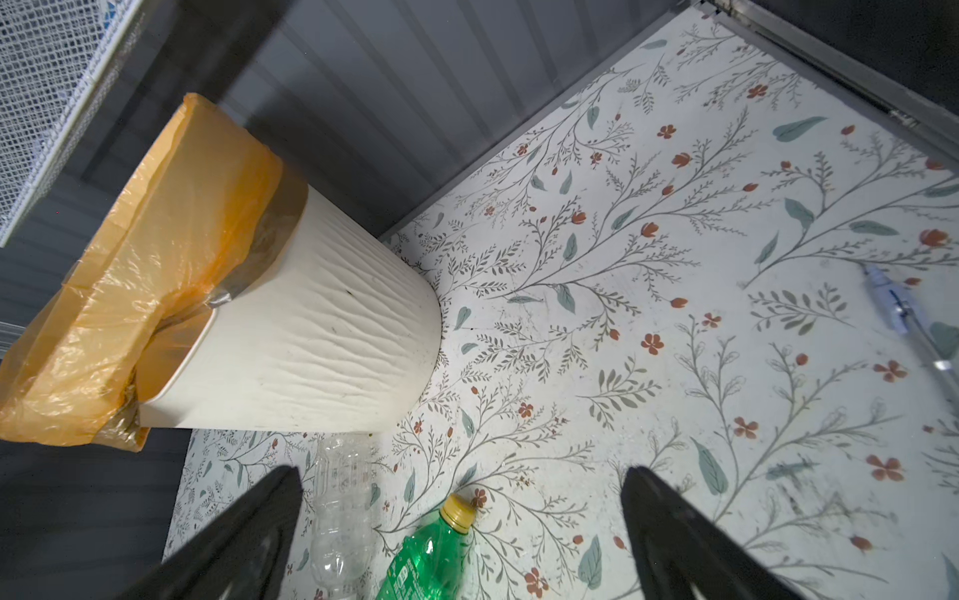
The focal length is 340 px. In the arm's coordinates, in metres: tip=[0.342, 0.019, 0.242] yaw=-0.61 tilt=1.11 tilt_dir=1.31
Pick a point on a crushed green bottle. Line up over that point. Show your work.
Crushed green bottle: at (424, 573)
Going straight down, the gripper lands at: (626, 496)
Gap right in the picture ≈ -0.169 m
Gap up in the picture ≈ -0.051 m
Picture right, in the arm's axes = (cos(yaw), sin(yaw)) = (cos(-0.61), sin(-0.61)) = (0.820, -0.573)
Picture up, in the arm's axes = (-sin(yaw), cos(yaw)) = (0.573, 0.820)
Move = gap right * picture right + gap up * picture up = -0.169 * (0.820, -0.573) + (-0.051) * (0.573, 0.820) = (-0.168, 0.055) m
Goal = tip + move = (0.342, 0.019) + (-0.168, 0.055) = (0.174, 0.074) m
Distance to move = sqrt((-0.168)^2 + 0.055^2) = 0.177 m
Lined up already (within 0.02 m)? 0.177 >= 0.02, so no
